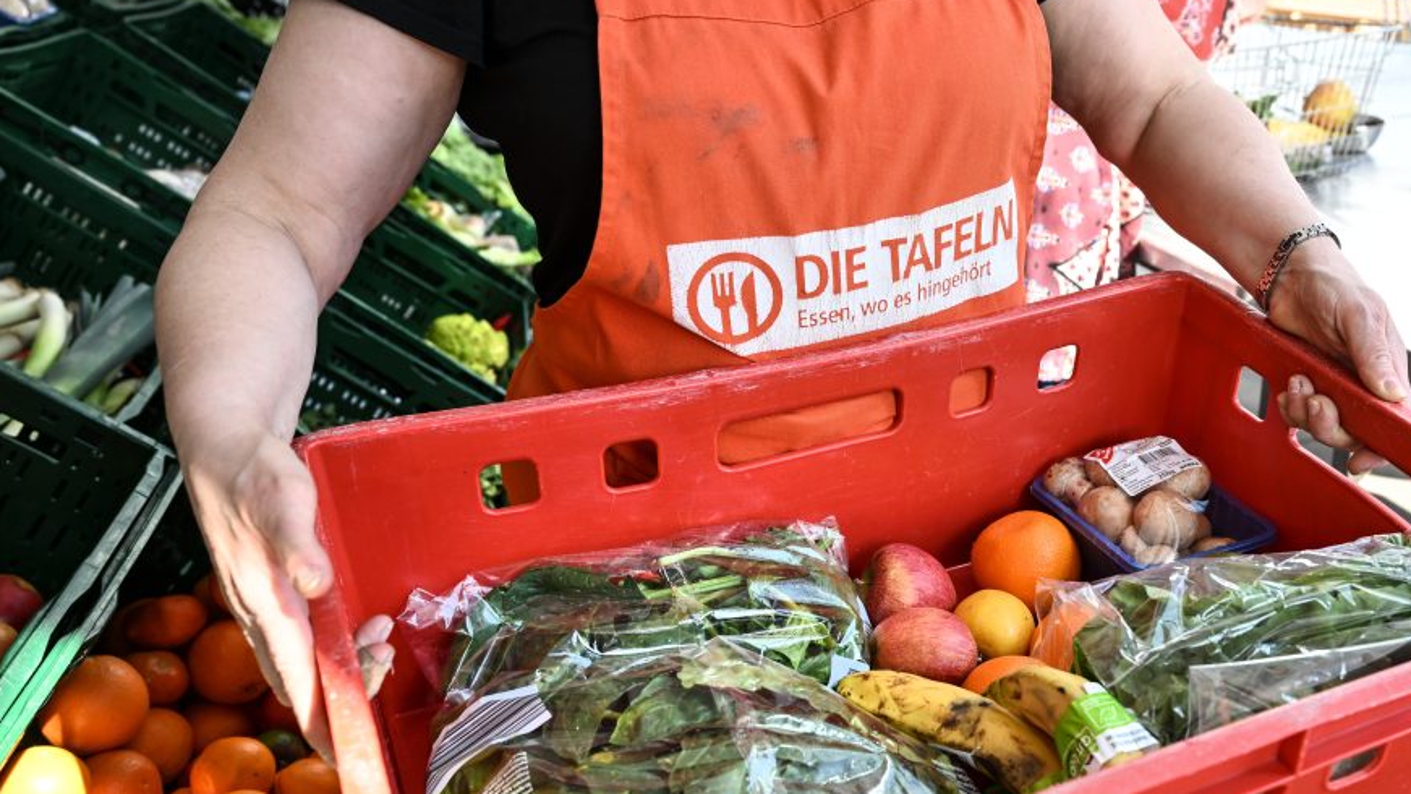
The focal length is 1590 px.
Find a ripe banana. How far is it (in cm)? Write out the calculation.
Pixel: (959, 725)
Edge pixels: (849, 676), (1058, 770)
Size in the image = √((1058 - 849)² + (770 - 676)²) = 229 px
Actual size ≈ 11.1 cm
Depth = focal length · actual size / size in the image = 1590 · 11.1 / 229 = 77.1 cm
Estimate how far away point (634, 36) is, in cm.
91.5
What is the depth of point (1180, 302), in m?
1.046
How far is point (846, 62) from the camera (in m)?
0.960
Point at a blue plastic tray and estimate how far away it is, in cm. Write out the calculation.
Pixel: (1116, 556)
Edge pixels: (1035, 503), (1274, 527)
Size in the image = √((1274 - 1035)² + (527 - 503)²) = 240 px
Actual size ≈ 14.9 cm
Depth = focal length · actual size / size in the image = 1590 · 14.9 / 240 = 98.7 cm
